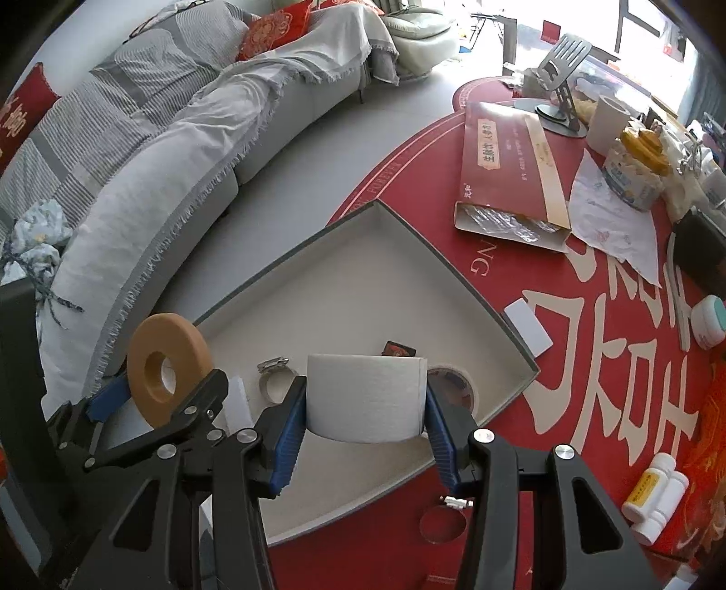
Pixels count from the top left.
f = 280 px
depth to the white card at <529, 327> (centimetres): 20.2
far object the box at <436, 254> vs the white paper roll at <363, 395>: box
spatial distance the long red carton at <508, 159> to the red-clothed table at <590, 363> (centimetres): 24.4
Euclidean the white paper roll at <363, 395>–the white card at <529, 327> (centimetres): 17.6
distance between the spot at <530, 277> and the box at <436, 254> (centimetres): 10.0
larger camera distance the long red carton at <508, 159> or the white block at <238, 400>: long red carton
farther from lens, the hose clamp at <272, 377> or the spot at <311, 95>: spot at <311, 95>
